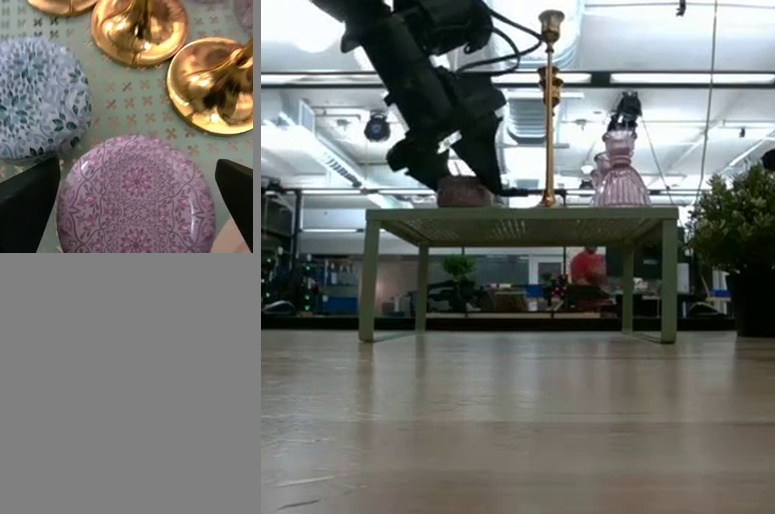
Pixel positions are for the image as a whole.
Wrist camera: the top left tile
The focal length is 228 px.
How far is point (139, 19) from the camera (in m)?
0.145
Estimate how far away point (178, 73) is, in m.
0.141
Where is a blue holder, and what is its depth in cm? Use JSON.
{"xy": [22, 99], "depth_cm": 9.1}
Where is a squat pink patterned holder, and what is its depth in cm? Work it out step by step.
Pixel: (134, 189)
Opposite edges: (58, 194), (209, 194)
Size in the image = 209 - 58 = 151 px
True size: about 5.8 cm
Distance = focal length * true size / size in the image = 228 * 5.8 / 151 = 8.8 cm
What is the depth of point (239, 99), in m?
0.131
